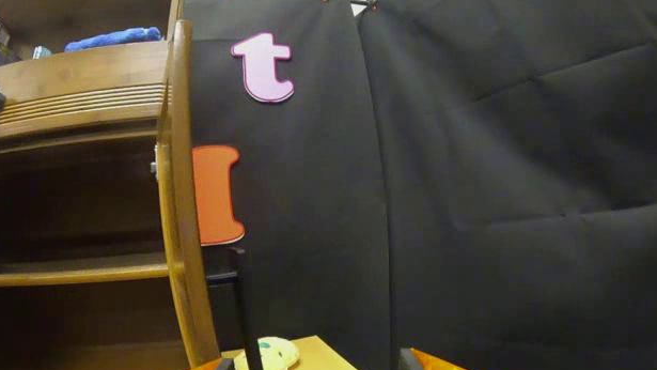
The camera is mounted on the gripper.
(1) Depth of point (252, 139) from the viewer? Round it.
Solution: 45 in
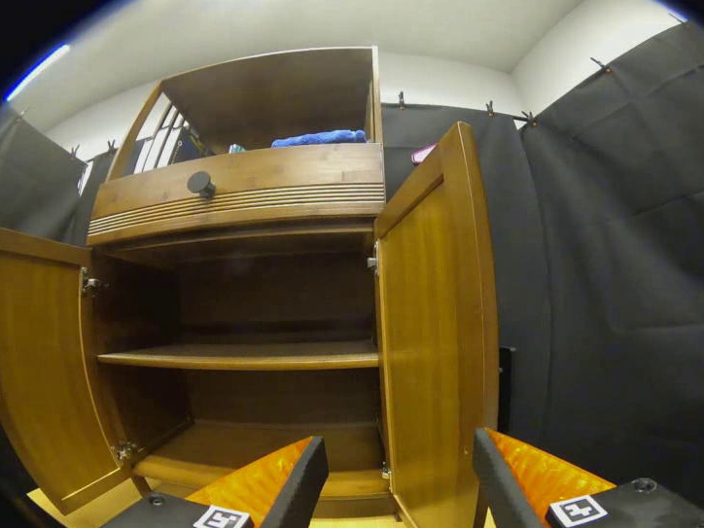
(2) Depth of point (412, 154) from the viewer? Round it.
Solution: 47 in
